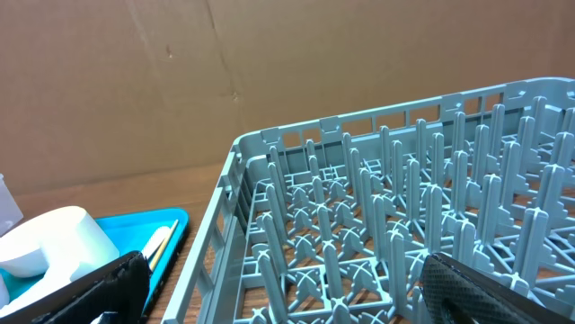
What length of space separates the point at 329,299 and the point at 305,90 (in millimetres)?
403

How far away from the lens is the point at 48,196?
68.1cm

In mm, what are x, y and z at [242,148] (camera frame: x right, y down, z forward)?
(-66, -19, 459)

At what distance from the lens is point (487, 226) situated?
0.930 feet

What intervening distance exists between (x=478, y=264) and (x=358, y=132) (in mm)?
277

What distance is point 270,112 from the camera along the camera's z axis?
1.966 ft

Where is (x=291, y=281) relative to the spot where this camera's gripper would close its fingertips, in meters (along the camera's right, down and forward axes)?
(0.008, 0.090, 0.207)

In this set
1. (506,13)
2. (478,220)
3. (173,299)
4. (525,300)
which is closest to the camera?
(525,300)

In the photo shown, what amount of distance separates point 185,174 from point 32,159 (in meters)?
0.394

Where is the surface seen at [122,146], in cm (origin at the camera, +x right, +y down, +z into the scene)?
(-36.6, -3.2, 65.6)

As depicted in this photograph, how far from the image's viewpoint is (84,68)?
1.919ft

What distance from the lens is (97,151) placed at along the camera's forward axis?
667mm

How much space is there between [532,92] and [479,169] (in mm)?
155

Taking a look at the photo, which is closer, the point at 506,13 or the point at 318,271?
the point at 318,271

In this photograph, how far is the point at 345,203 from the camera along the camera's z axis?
374 mm

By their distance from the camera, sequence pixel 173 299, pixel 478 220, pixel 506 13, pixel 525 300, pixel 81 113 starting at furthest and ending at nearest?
pixel 81 113 → pixel 506 13 → pixel 478 220 → pixel 173 299 → pixel 525 300

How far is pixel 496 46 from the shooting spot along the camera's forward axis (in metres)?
0.519

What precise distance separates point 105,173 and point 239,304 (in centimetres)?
56.5

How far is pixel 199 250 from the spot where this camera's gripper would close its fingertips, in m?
0.163

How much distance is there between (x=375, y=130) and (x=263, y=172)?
193 mm

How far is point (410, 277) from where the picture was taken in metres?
0.276

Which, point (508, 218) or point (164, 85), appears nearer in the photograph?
point (508, 218)

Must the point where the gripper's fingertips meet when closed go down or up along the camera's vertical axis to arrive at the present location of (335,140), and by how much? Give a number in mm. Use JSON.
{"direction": "up", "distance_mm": 66}

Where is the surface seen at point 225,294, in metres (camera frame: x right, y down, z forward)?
(-0.054, 0.123, 0.266)

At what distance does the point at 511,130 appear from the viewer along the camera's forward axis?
429 mm

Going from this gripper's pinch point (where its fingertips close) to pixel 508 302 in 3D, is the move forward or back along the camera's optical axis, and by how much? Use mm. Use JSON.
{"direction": "back", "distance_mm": 34}

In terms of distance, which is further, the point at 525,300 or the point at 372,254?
the point at 372,254
